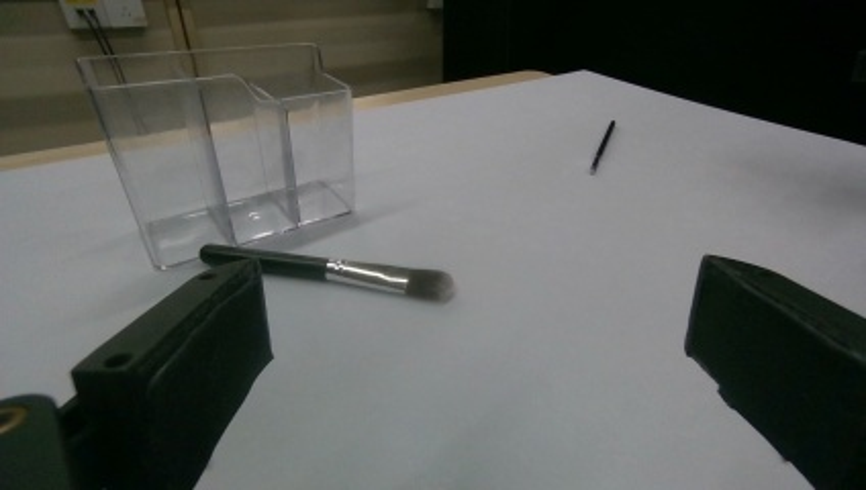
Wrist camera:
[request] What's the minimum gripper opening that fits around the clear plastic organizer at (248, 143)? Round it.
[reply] Around 0.12 m.
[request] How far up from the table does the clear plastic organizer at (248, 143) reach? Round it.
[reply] Around 0.10 m.
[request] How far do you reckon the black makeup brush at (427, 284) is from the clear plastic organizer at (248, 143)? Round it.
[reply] Around 0.12 m.
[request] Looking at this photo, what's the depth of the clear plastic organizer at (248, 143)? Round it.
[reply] Around 0.24 m.
